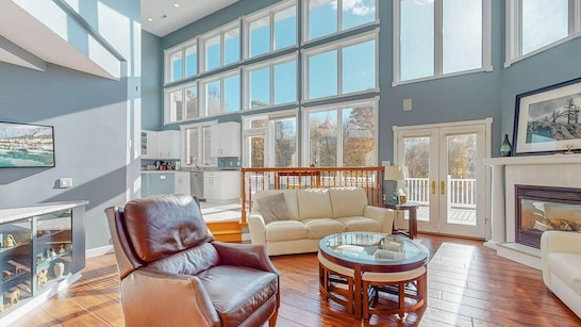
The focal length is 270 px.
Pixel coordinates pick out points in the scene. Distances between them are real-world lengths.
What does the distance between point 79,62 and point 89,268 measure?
2584 mm

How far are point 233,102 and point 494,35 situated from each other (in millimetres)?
6322

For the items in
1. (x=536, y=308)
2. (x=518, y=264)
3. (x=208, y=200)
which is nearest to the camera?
(x=536, y=308)

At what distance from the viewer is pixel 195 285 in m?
1.54

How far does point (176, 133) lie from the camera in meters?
9.40

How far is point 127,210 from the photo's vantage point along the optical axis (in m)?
1.94

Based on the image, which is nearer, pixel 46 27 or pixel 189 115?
pixel 46 27

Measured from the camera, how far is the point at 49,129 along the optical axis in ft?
11.7

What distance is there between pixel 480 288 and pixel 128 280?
319 cm

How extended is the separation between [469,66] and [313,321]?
4.86 m

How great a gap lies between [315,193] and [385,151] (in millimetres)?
1935

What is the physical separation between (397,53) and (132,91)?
478 cm

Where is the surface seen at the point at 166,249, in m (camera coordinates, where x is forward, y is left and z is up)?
(2.02, 0.89, -0.63)

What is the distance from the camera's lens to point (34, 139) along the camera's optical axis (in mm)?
3456

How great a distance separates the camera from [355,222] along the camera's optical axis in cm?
401

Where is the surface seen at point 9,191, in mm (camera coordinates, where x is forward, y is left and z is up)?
(3285, 3190, -321)

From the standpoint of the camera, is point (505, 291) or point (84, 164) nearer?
point (505, 291)

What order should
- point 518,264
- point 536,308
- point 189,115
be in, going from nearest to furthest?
point 536,308 < point 518,264 < point 189,115

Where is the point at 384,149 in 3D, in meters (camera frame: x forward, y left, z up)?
(5.42, -1.92, 0.27)

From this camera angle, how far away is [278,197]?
14.0 feet

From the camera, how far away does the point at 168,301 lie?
5.32ft

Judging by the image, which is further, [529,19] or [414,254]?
[529,19]

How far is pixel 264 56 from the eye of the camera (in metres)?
7.42
